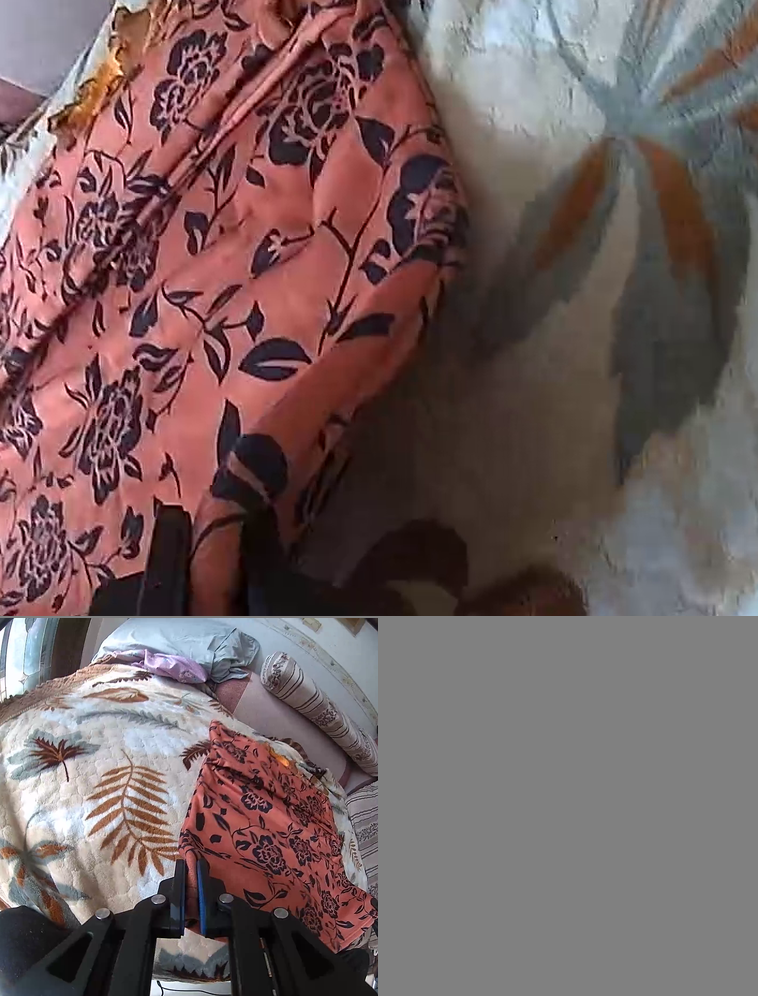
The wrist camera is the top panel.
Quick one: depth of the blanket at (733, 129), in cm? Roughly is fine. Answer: 16cm.
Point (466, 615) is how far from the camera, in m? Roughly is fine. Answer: 0.18m.
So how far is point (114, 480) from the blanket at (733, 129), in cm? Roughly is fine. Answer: 32cm.
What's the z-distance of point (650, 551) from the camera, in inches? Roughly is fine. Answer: 6in.
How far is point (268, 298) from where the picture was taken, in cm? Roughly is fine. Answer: 27cm.
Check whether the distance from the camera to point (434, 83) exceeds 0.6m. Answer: No.
